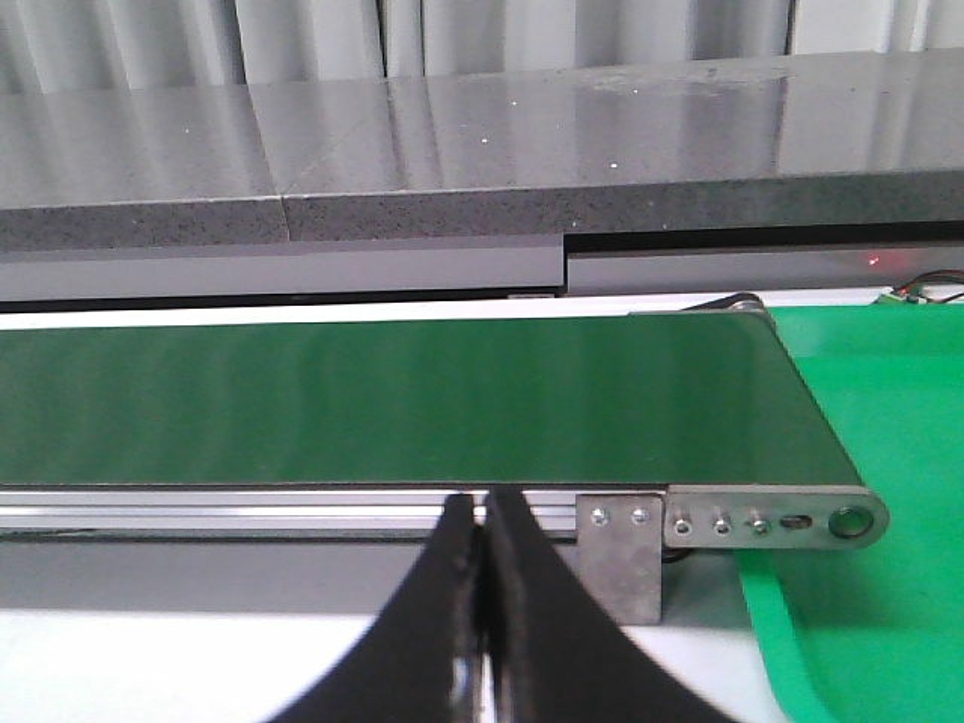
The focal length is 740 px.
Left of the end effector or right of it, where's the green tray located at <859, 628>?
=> Right.
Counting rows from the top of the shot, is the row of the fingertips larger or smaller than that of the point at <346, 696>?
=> Smaller.
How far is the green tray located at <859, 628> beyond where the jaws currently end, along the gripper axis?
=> ~14.8 centimeters.
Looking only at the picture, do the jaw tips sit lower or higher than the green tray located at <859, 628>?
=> Higher.
